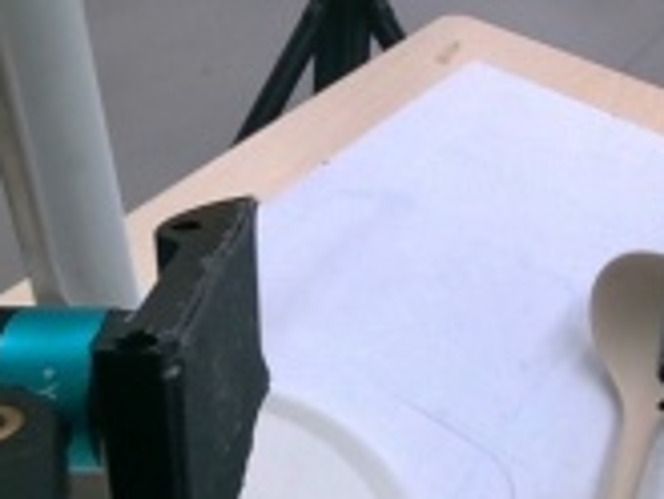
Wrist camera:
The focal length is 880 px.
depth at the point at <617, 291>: 448 mm
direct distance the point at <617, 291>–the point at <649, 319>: 23 mm
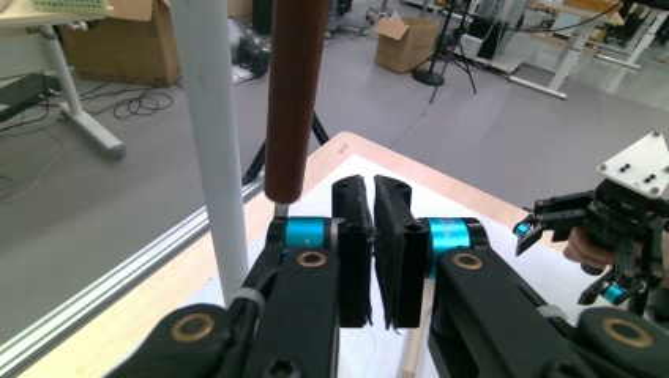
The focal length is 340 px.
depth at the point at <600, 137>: 2544 mm
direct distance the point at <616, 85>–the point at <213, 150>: 4738 mm
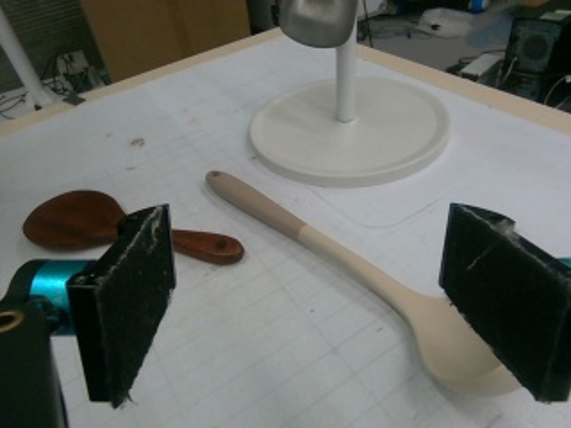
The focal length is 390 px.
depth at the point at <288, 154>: 383 mm
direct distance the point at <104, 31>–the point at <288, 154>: 1823 mm
